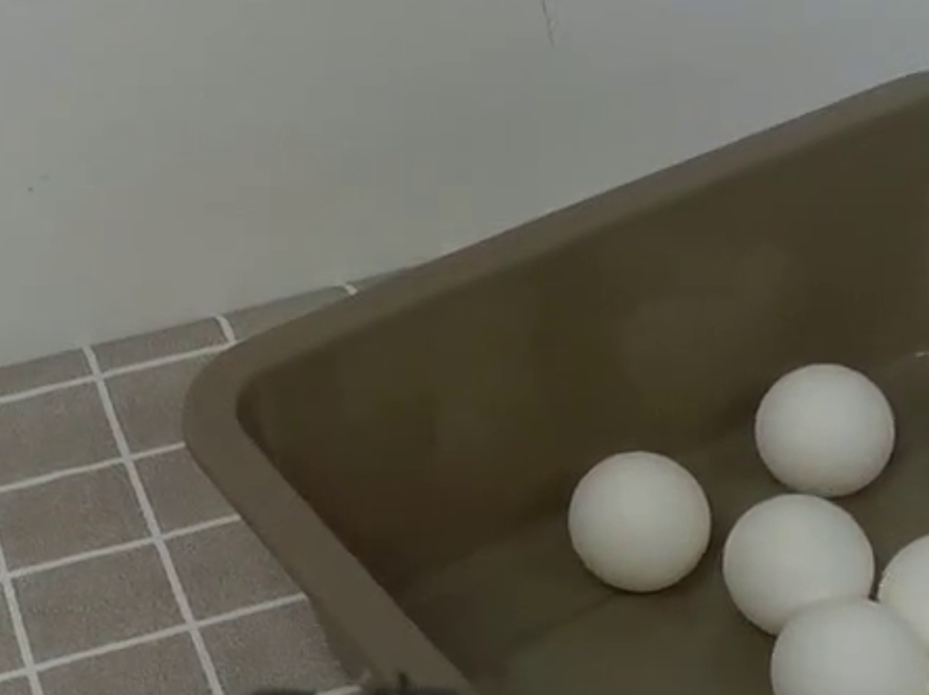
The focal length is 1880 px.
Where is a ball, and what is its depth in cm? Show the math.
Location: (829, 426)
Endpoints: (754, 429), (894, 429)
Apparent span = 894 - 754 = 140 px
Physical span ≈ 4.0 cm
Distance = focal length × physical span / apparent span = 1880 × 4.0 / 140 = 53.7 cm
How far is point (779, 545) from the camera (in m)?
0.508
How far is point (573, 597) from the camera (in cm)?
53.5
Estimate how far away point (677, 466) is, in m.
0.535
